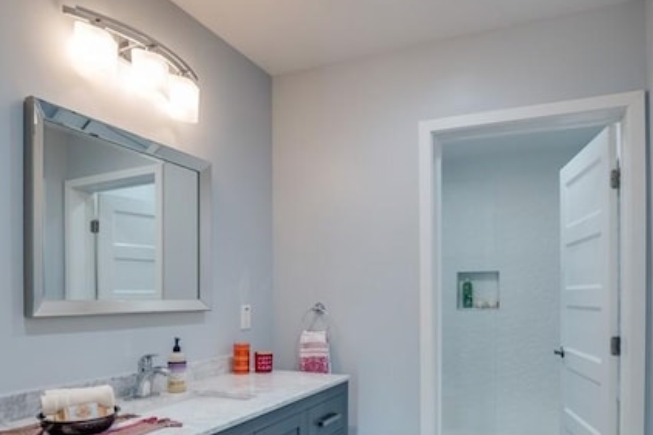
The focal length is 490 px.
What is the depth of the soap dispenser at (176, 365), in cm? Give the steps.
Edge pixels: (176, 337), (176, 393)
Physical size ≈ 23.1 cm
Size in the image = 393 − 337 = 56 px
Depth = focal length × physical size ÷ size in the image = 490 × 23.1 ÷ 56 = 202.1 cm
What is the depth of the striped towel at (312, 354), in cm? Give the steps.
Edge pixels: (314, 330), (314, 373)
Physical size ≈ 22.5 cm
Size in the image = 373 − 330 = 43 px
Depth = focal length × physical size ÷ size in the image = 490 × 22.5 ÷ 43 = 256.4 cm
